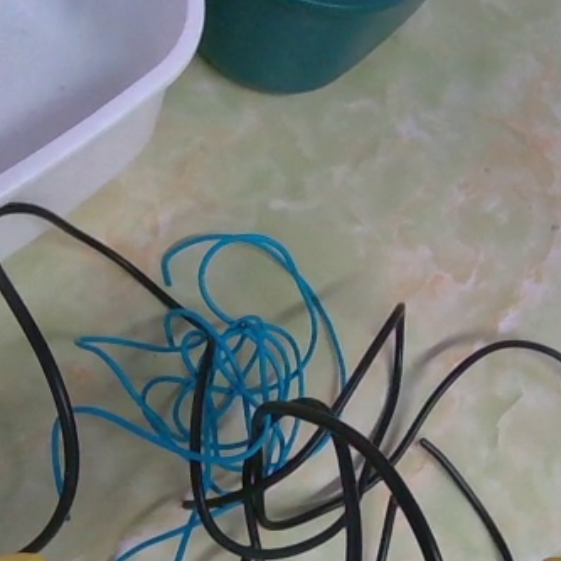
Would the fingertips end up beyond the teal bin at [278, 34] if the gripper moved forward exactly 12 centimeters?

No

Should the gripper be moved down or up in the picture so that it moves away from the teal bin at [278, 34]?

Down

